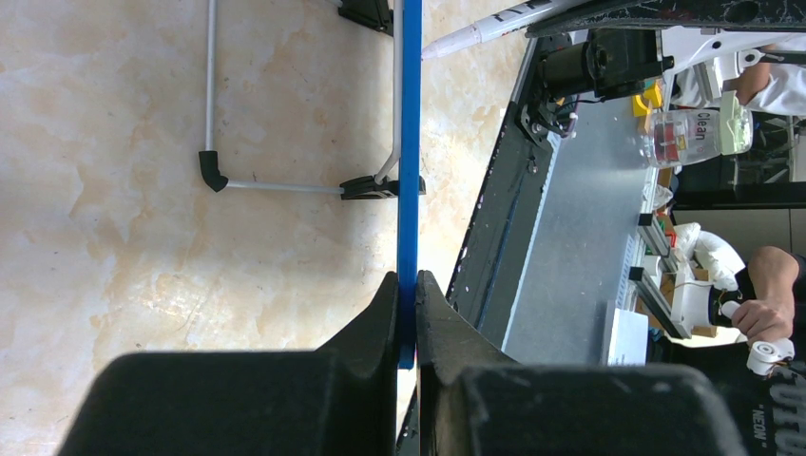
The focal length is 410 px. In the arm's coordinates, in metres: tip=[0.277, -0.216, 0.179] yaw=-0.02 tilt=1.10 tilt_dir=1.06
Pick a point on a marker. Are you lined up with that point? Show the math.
Marker: at (516, 19)
Going straight down, the gripper lands at: (237, 263)
Error right in the image ≈ 0.051 m
Error up in the image ≈ 0.111 m
Image right, in the arm's axes = (cos(yaw), sin(yaw)) = (cos(-0.02), sin(-0.02)) = (1.000, -0.020)
Image up, in the arm's axes = (-sin(yaw), cos(yaw)) = (0.020, 1.000)
Move = error right × image right + error up × image up = 0.051 × (1.000, -0.020) + 0.111 × (0.020, 1.000) = (0.053, 0.110) m
Goal = tip + move = (0.277, -0.216) + (0.053, 0.110) = (0.330, -0.106) m
Distance to move = √(0.053² + 0.110²) = 0.122 m
Lined up (within 0.02 m)? 0.122 ≥ 0.02, so no
